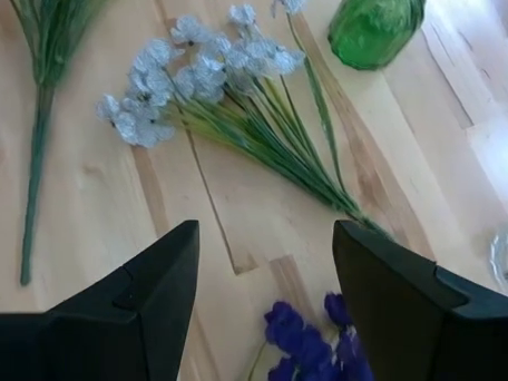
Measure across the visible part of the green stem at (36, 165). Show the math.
True size: about 14.5 cm
Edges: (21, 284), (46, 87)
Size in the image = sqrt((46 - 21)^2 + (284 - 87)^2) = 199 px
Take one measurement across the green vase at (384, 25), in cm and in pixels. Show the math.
True size: about 6.9 cm
Edges: (330, 25), (419, 25)
Size in the image = 419 - 330 = 89 px
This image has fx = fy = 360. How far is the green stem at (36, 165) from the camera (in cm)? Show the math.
Distance = focal length * true size / size in the image = 360 * 14.5 / 199 = 26.2 cm
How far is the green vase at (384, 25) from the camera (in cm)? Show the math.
Distance = focal length * true size / size in the image = 360 * 6.9 / 89 = 27.9 cm
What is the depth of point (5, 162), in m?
0.261
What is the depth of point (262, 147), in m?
0.267
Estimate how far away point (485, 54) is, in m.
0.327
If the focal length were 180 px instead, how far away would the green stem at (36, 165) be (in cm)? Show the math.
Distance = focal length * true size / size in the image = 180 * 14.5 / 199 = 13.1 cm
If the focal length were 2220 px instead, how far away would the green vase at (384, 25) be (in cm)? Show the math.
Distance = focal length * true size / size in the image = 2220 * 6.9 / 89 = 172.1 cm
